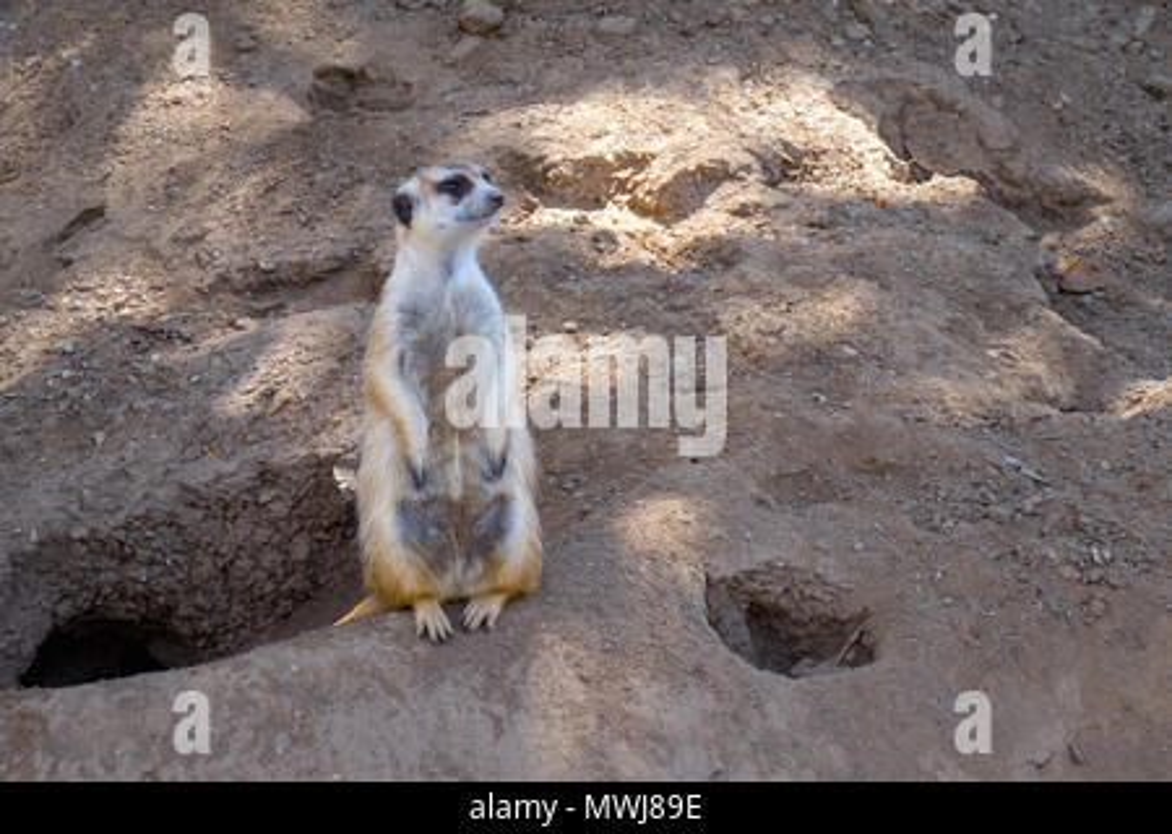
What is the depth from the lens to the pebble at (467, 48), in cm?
557.0
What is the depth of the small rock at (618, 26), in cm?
555.1
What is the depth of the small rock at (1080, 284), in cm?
491.4
